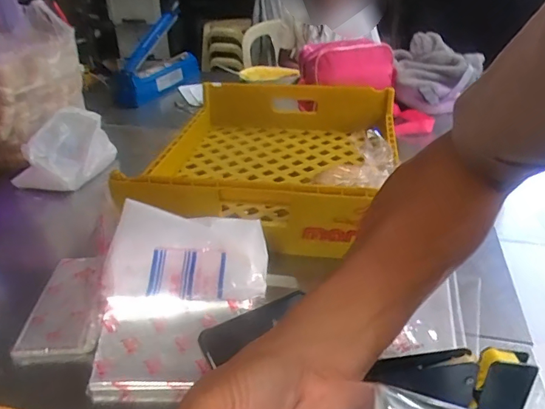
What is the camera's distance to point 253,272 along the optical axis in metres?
0.609

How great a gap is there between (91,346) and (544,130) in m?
0.536

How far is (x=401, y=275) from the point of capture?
0.302 meters

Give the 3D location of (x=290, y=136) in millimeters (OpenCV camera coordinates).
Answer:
(44, -170, 1150)

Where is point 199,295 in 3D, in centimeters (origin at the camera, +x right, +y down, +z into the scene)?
(-9.1, 11.3, 57.4)

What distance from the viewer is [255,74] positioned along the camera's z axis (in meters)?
1.661

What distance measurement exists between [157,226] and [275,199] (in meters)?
0.184

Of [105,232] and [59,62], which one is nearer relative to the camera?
[105,232]

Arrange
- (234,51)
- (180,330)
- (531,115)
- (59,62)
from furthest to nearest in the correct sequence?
(234,51) → (59,62) → (180,330) → (531,115)

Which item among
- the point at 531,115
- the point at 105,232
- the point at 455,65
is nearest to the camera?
the point at 531,115

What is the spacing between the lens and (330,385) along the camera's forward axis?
0.817 feet

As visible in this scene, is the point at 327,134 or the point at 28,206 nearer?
the point at 28,206

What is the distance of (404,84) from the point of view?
1.342 m

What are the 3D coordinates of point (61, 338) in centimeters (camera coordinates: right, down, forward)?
(-26.9, 17.1, 58.7)

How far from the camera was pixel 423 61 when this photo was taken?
1.387 m

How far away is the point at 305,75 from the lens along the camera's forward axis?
123.1cm

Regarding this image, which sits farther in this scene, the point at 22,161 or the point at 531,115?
the point at 22,161

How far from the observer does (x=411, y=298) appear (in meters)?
0.311

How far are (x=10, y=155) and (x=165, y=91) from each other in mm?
661

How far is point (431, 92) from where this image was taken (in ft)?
4.225

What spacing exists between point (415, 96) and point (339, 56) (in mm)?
252

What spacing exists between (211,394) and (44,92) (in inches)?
40.49

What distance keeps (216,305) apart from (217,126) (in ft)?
2.286
